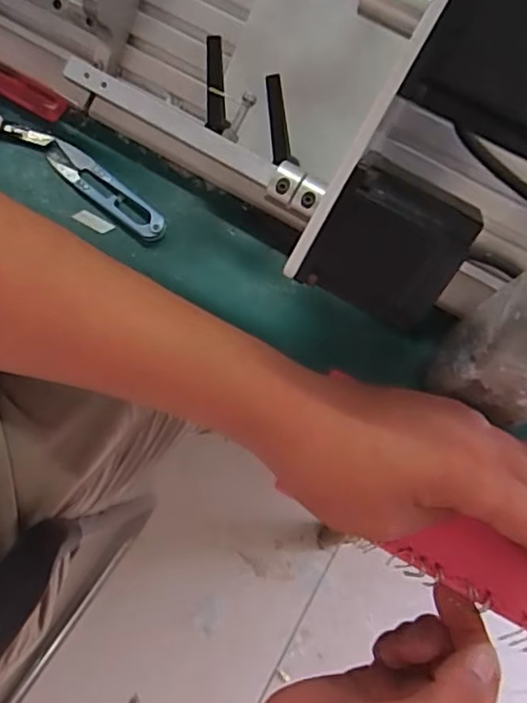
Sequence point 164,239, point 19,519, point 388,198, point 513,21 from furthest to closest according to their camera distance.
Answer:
1. point 19,519
2. point 164,239
3. point 388,198
4. point 513,21

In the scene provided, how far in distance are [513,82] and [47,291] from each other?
20.1 centimetres

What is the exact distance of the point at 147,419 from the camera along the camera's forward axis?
0.527 metres

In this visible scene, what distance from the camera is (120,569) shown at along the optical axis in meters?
1.008

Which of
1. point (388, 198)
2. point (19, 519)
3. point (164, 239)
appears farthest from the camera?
point (19, 519)

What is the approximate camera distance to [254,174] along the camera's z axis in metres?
0.269

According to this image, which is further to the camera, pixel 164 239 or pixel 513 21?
pixel 164 239

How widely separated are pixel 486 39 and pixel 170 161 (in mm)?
242

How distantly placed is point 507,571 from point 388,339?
0.145 meters

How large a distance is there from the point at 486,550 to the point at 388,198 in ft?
0.695

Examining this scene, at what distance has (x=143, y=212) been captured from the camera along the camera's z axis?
0.384 meters

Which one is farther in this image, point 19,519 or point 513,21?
point 19,519

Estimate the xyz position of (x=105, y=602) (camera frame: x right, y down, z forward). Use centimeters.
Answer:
(-27.2, 41.8, 99.5)

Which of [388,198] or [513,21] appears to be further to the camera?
[388,198]

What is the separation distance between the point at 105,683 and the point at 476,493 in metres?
0.875

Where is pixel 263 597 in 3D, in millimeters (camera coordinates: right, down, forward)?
(-8, 403, 1008)

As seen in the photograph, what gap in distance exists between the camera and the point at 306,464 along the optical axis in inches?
11.32

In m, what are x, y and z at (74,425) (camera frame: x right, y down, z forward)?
(-0.158, 0.060, 0.482)

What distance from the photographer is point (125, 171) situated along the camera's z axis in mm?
403

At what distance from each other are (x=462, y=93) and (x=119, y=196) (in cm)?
23.8

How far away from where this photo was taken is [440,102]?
22.4 cm

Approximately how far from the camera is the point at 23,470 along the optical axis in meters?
0.469

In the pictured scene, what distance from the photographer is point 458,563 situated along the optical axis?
1.127ft
